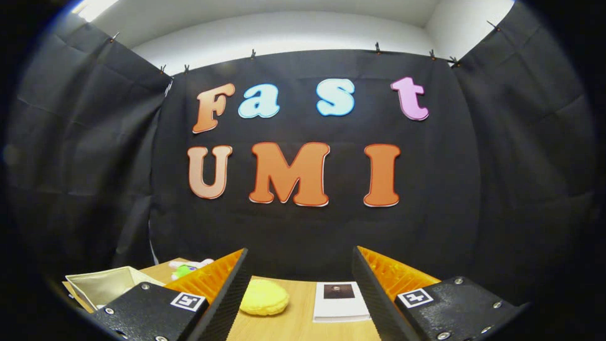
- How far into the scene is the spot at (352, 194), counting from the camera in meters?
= 0.837
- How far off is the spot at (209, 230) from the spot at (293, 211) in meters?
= 0.476
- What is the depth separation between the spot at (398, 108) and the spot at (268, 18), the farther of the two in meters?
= 0.726
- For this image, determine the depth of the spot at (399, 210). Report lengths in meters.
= 0.785
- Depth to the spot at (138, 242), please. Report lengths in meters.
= 0.857
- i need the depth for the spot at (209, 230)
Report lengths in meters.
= 0.943
